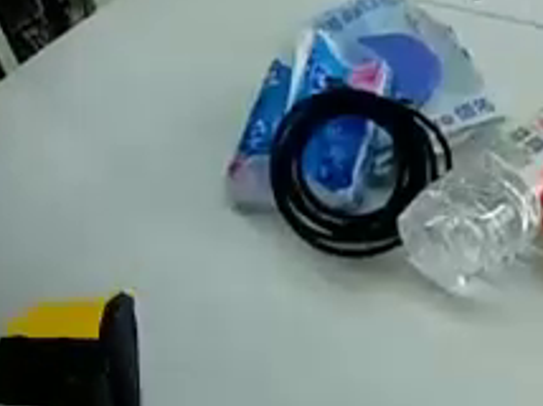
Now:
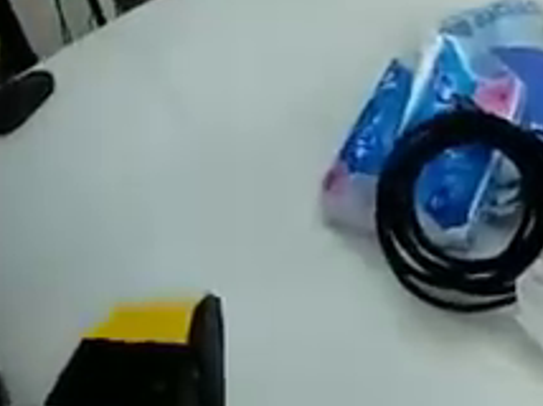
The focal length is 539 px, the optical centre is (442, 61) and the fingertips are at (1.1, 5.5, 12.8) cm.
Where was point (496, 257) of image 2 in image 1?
[380, 209]
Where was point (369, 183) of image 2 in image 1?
[262, 163]
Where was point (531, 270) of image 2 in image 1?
[407, 211]
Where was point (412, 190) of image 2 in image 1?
[300, 163]
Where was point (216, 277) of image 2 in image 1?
[143, 268]
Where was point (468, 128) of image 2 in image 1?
[340, 103]
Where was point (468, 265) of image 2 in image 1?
[358, 219]
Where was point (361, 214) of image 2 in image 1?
[262, 192]
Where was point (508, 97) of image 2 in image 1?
[376, 77]
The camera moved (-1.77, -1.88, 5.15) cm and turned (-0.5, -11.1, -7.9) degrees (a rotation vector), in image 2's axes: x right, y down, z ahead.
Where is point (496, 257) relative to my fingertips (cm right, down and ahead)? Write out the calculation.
In image 1: (380, 209)
Lens distortion: too large to triangulate
Estimated depth ≈ 27.6 cm
Right of the camera ≈ 2.9 cm
Down from the camera ≈ 10.6 cm
From the fingertips = (right, down, depth) - fingertips = (2.9, 10.6, 27.6) - (1.1, 5.5, 12.8) = (1.8, 5.1, 14.8) cm
If I closed now, would that point be between the fingertips? no
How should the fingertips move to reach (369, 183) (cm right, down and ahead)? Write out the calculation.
In image 1: (262, 163)
Lens distortion: small
With the camera's turn undone = (262, 163) rotated by (0.5, 11.1, 7.9) degrees = (361, 136)
Disparity in y = 136 - 183 = -47 px
Pixels from centre = 136 - 61 = 75 px
Depth = (focal length × move down - pixels from centre × move ahead) / disparity = (539 × (-1.88) - 75 × 5.15) / (-47) = (-1013.32 - 386.25) / (-47) = -1399.57 / (-47) = 29.8 cm
Right of the camera ≈ -4.2 cm
Down from the camera ≈ 6.9 cm
From the fingertips = (right, down, depth) - fingertips = (-4.2, 6.9, 29.8) - (1.1, 5.5, 12.8) = (-5.3, 1.4, 17.0) cm
If I closed now, would that point be between the fingertips? no
